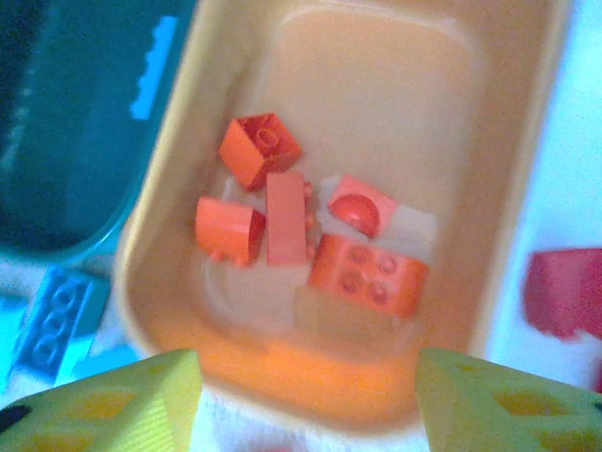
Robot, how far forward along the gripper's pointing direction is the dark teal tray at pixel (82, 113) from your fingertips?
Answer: 192 mm
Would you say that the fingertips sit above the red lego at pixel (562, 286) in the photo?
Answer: nope
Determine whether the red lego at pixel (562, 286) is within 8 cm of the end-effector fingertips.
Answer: nope
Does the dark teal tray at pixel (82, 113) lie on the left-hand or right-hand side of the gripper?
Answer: left
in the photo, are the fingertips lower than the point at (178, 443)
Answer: nope
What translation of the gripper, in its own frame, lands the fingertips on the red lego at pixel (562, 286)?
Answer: 121 mm to the right; 28 mm down; 75 mm forward
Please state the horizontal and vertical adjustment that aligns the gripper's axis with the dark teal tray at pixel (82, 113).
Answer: 154 mm to the left; 33 mm up
